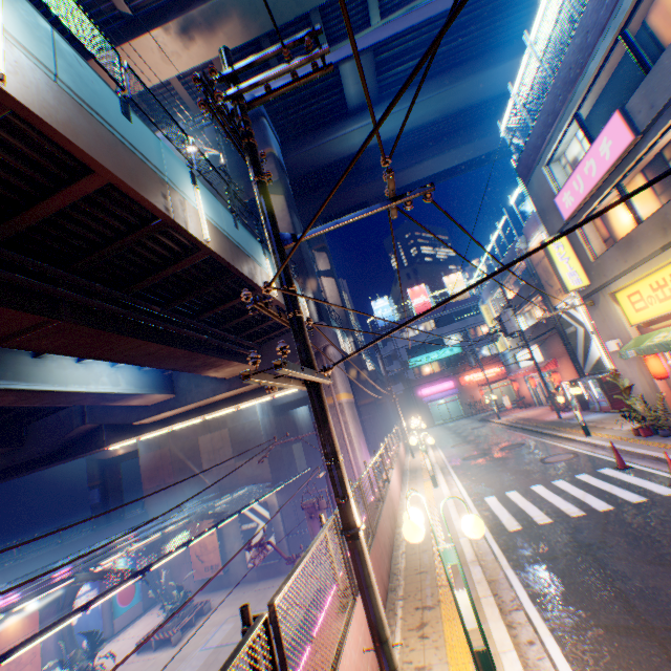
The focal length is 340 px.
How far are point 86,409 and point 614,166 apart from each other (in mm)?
28513

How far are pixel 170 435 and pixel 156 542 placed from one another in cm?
845

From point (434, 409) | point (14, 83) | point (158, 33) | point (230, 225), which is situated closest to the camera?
point (14, 83)

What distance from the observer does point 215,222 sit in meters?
10.7

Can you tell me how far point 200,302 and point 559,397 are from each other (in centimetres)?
1631

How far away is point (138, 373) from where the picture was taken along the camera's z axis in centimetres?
1761

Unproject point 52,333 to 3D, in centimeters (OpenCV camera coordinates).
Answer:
(-747, -4, 888)

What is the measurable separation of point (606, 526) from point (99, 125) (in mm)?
13655

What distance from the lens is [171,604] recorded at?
2198 centimetres

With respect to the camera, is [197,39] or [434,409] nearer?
[197,39]

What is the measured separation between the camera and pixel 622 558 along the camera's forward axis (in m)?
6.23

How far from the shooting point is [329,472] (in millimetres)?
3988

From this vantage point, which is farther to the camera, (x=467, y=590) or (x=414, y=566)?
(x=414, y=566)

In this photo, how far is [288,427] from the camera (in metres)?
35.1

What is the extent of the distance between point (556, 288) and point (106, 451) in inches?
1736

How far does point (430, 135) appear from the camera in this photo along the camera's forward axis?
1206 inches

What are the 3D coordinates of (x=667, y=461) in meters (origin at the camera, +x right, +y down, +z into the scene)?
(8.41, 3.20, 8.51)

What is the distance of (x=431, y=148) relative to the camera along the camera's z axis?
103 ft

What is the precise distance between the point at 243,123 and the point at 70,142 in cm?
316

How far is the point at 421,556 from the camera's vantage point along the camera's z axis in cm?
818

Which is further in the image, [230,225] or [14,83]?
[230,225]

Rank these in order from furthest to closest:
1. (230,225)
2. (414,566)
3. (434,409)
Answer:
(434,409) > (230,225) > (414,566)

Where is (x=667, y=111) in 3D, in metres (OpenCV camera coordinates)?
(8.38, -5.65, 8.47)
